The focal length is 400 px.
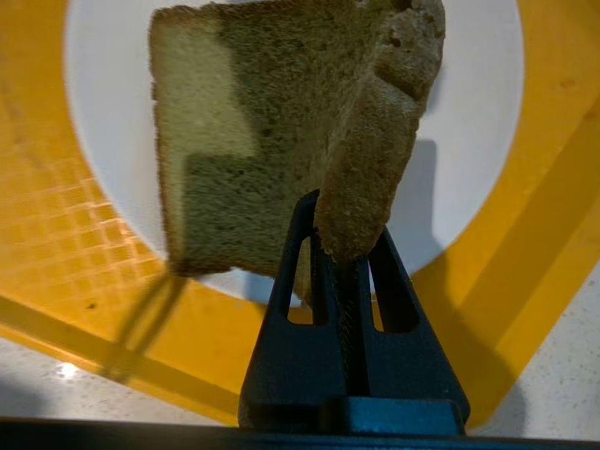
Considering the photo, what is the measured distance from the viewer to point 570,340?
10.05 inches

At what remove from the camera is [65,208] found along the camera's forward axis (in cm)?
17.8

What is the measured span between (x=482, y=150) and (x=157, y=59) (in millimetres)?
153

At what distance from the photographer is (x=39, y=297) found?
0.612 ft

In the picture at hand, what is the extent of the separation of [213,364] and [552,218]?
0.664 feet

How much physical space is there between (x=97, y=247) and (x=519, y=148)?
227 mm

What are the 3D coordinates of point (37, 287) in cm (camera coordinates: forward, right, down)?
(18.5, -12.3, 2.9)

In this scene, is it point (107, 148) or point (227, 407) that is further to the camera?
point (227, 407)

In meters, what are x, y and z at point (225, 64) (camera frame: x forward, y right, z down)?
(0.141, -0.026, -0.057)

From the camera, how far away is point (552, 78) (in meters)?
0.220

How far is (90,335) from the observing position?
19.5 cm

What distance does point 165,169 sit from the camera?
6.18 inches

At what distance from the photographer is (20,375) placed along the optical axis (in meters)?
0.199

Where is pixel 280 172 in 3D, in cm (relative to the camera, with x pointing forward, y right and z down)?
(14.9, -0.8, -1.9)

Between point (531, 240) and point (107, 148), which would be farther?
point (531, 240)

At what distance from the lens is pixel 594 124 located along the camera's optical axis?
0.736 ft

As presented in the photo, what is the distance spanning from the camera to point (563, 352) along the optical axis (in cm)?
25.6

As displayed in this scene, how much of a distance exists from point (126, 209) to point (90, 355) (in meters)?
0.077

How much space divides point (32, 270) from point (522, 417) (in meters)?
0.300

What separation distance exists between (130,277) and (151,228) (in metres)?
0.037

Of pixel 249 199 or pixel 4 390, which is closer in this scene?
pixel 249 199
